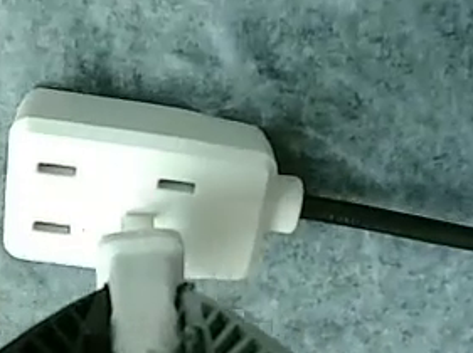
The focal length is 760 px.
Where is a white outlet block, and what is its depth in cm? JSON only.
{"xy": [130, 179], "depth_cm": 13.9}
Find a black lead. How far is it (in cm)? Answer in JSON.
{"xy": [467, 239], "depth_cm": 15.5}
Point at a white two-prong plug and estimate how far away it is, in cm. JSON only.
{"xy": [142, 261], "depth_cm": 13.0}
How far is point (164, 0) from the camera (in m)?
0.142
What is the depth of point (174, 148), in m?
0.137
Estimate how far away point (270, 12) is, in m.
0.142
